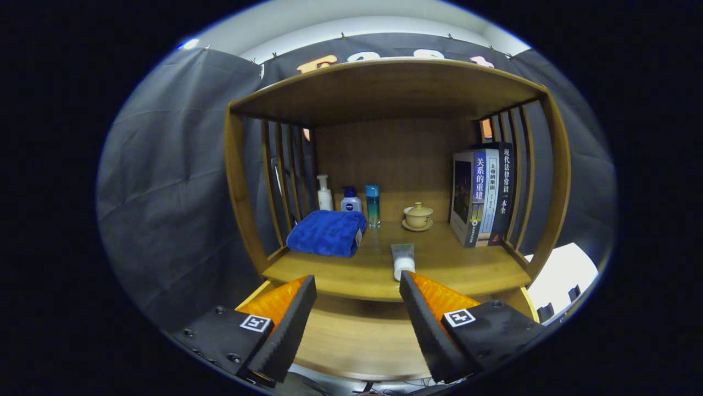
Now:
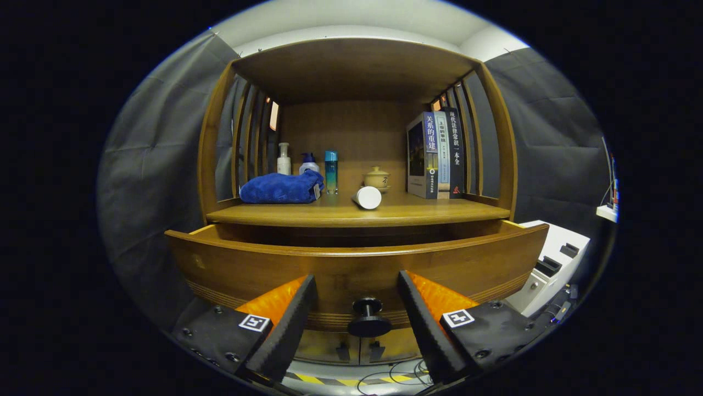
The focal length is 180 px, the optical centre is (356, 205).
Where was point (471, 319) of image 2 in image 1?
on the gripper
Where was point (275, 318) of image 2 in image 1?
on the gripper
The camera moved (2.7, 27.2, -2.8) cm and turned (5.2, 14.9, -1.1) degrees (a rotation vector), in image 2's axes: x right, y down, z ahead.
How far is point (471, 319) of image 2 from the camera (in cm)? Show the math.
In image 1: it moves with the camera, so can't triangulate
Depth ≈ 5.7 cm
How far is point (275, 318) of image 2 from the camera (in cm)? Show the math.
In image 1: it moves with the camera, so can't triangulate
Depth ≈ 7.6 cm
